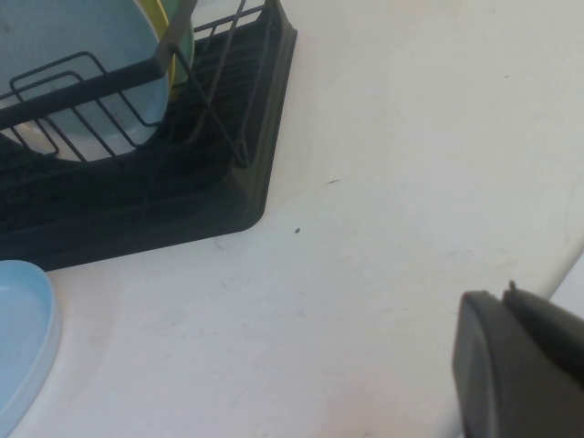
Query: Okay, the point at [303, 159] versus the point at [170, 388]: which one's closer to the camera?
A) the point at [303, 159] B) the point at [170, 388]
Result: B
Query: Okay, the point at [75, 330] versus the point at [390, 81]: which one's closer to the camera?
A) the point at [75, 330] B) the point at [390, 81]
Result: A
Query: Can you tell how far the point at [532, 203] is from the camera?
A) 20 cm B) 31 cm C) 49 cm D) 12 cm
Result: B
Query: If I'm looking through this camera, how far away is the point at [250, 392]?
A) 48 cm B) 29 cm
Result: B
